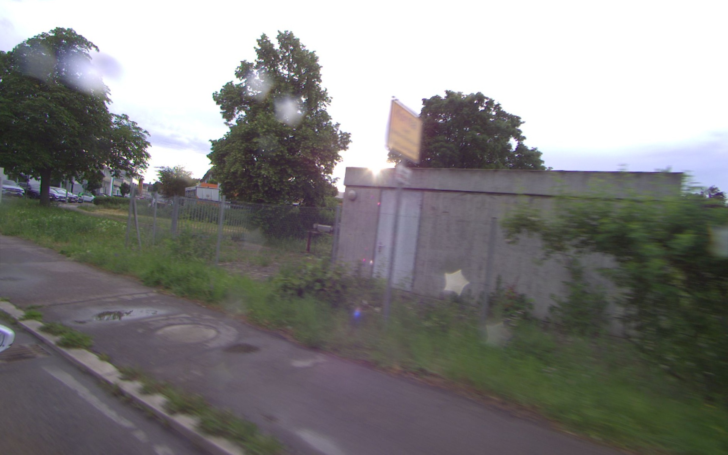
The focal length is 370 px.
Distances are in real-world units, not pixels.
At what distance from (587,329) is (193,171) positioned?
56422mm

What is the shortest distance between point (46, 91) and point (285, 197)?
1495 centimetres

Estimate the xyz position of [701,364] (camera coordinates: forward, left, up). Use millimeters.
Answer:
(4082, -3667, -1329)

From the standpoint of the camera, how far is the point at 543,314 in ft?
26.3

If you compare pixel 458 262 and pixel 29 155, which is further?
pixel 29 155

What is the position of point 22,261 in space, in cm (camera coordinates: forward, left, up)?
(739, 677, -46)

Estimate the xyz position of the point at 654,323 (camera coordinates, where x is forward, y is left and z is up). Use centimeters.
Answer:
(428, -330, -95)

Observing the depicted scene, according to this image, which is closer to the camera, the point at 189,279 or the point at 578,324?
the point at 189,279

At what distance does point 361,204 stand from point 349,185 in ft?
2.17

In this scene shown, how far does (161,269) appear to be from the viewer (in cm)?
708

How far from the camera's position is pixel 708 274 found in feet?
13.2

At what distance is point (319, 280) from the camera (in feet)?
21.1

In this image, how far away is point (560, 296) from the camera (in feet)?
25.8

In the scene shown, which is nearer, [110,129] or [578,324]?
[578,324]

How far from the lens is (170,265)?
7280 mm

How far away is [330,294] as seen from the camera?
19.7 feet

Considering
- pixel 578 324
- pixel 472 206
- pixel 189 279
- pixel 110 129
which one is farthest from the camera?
pixel 110 129

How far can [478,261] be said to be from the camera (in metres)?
8.77

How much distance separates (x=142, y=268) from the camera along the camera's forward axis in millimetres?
7457

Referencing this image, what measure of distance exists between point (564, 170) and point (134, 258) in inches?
370

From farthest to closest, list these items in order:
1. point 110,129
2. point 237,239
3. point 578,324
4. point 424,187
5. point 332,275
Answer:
1. point 110,129
2. point 237,239
3. point 424,187
4. point 578,324
5. point 332,275

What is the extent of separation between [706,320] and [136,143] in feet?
101

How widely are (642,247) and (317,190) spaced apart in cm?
1923
